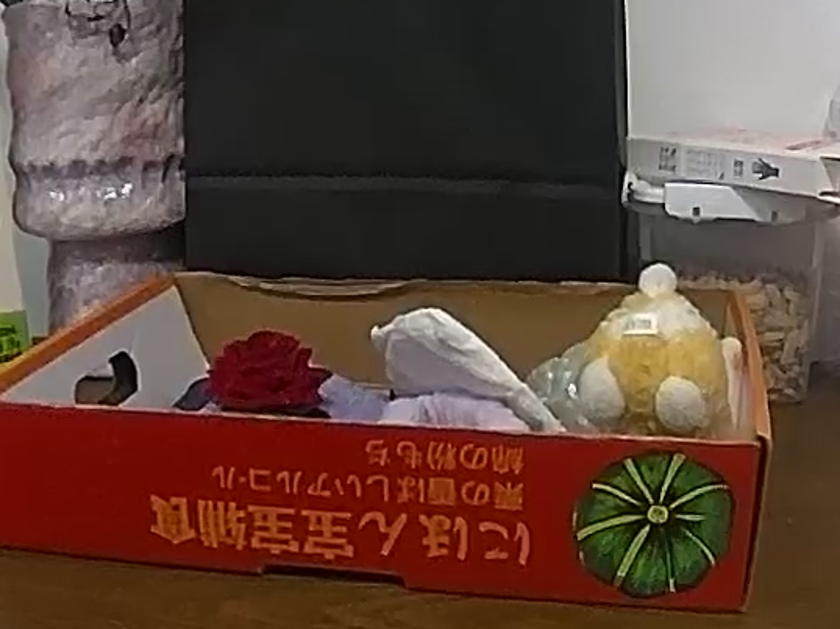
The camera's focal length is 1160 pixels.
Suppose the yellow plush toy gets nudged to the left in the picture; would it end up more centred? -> Yes.
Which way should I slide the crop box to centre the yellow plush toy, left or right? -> Right.
